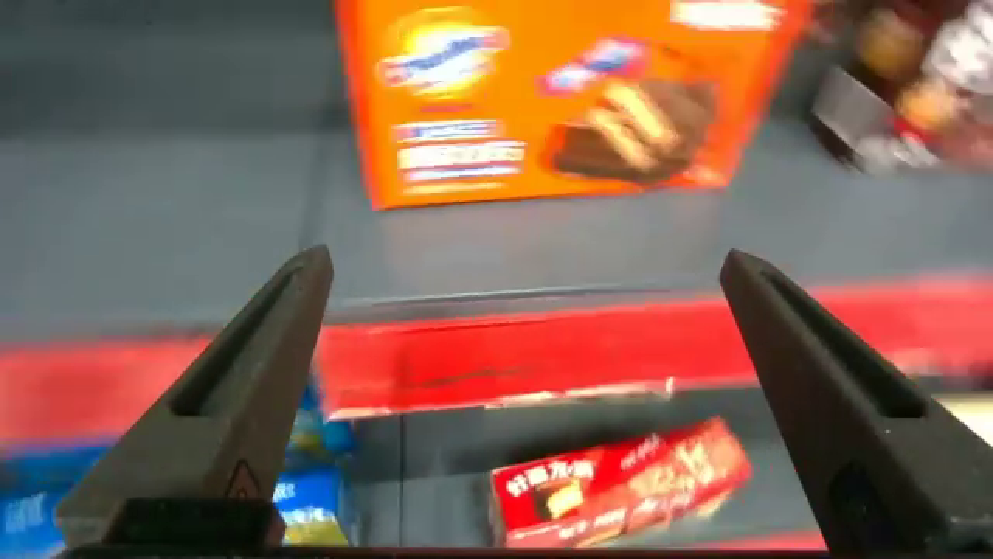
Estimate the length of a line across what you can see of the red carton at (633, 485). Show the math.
True span: about 23.4 cm
Opposite edges: (494, 518), (746, 459)
Apparent span = sqrt((746 - 494)^2 + (518 - 459)^2) = 259 px
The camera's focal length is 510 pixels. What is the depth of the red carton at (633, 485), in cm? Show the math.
Depth = focal length * true span / apparent span = 510 * 23.4 / 259 = 46.1 cm
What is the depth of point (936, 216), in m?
0.250
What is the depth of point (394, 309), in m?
0.206
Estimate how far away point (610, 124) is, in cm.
23.2
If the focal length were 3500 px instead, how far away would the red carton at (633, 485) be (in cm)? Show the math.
Depth = focal length * true span / apparent span = 3500 * 23.4 / 259 = 316.2 cm
